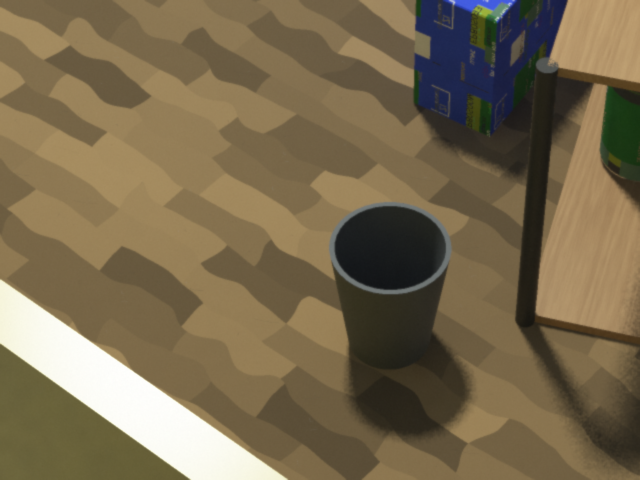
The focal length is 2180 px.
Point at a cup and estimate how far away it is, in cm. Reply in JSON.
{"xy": [389, 263], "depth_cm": 129.9}
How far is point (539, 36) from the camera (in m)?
1.420
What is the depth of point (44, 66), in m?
1.470
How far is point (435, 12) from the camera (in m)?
1.369
